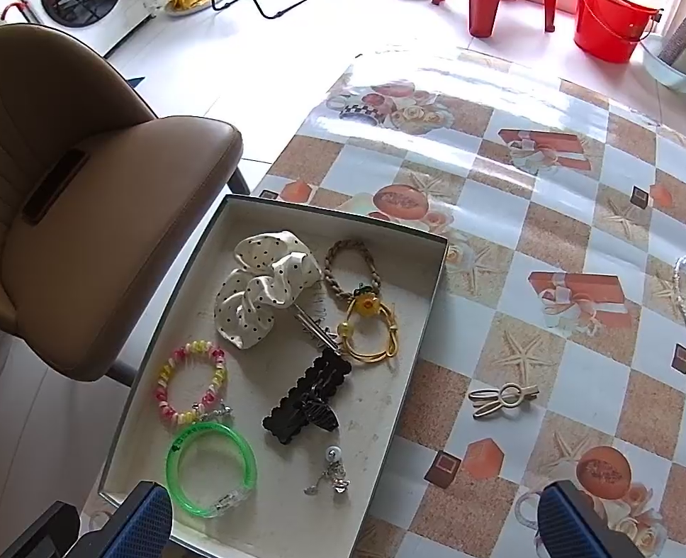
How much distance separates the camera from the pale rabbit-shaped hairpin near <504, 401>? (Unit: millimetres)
approximately 307 millimetres
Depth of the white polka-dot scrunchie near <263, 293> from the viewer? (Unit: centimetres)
approximately 32.0 centimetres
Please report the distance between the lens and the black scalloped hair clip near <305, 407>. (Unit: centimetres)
approximately 30.4 centimetres
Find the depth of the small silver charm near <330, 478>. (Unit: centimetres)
approximately 29.9 centimetres
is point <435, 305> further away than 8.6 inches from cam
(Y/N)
Y
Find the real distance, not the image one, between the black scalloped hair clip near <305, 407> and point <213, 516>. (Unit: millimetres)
approximately 113 millimetres
